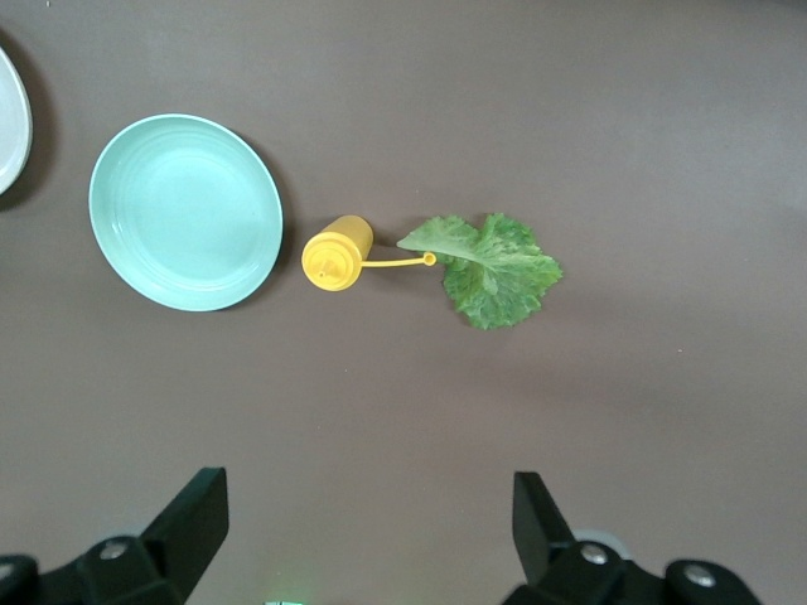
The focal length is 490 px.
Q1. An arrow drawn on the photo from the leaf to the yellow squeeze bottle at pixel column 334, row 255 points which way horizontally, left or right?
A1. left

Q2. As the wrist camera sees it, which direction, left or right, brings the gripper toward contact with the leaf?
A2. right

